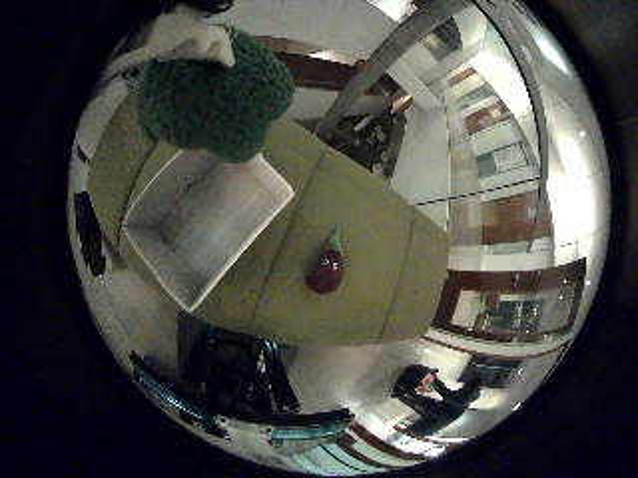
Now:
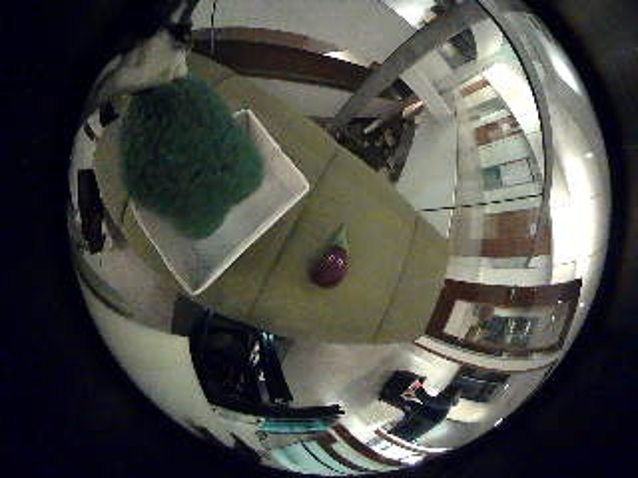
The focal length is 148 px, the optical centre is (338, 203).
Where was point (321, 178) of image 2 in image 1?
[309, 182]
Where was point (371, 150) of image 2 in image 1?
[363, 147]
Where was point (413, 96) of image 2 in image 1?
[401, 90]
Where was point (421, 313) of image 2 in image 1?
[425, 311]
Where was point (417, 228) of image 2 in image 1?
[414, 223]
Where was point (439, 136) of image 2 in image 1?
[430, 128]
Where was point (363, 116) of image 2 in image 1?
[352, 114]
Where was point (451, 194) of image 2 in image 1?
[446, 185]
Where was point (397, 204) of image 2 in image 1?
[392, 200]
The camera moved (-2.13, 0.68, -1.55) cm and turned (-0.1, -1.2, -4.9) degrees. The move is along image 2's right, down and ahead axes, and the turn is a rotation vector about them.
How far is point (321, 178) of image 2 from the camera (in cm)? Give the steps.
In image 1: (309, 182)
Lens distortion: small
Without the rotation = (309, 182) rotated by (0.1, 1.2, 4.9) degrees = (314, 180)
Parallax in x = 314 − 321 = -7 px, too small to triangulate
Estimated depth ≈ 52.4 cm
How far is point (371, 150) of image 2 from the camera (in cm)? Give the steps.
In image 1: (363, 147)
Lens distortion: small
Without the rotation = (363, 147) rotated by (0.1, 1.2, 4.9) degrees = (371, 149)
Parallax in y = 149 − 150 = -1 px, too small to triangulate
Estimated depth ≈ 544.9 cm
